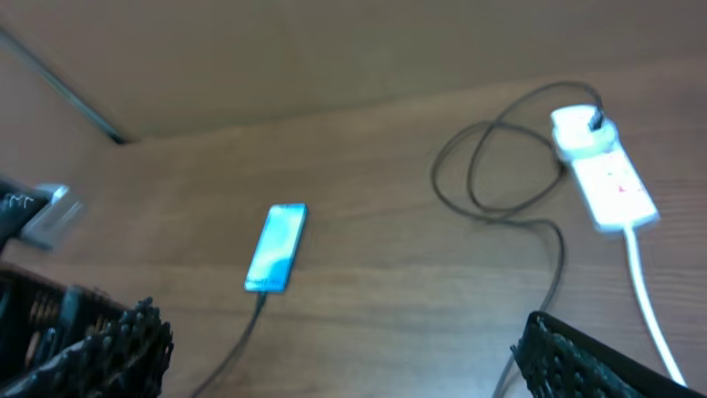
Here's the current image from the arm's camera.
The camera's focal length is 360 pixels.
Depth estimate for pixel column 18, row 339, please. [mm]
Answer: Somewhere near 215 mm.
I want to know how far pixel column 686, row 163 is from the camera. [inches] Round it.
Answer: Somewhere near 18 in.
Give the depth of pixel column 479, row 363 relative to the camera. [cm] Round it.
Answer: Estimated at 40 cm.
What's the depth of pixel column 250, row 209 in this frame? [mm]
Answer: Close to 680 mm.
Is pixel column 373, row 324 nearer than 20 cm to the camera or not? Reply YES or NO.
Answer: NO
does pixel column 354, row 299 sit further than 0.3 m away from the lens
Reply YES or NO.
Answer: YES
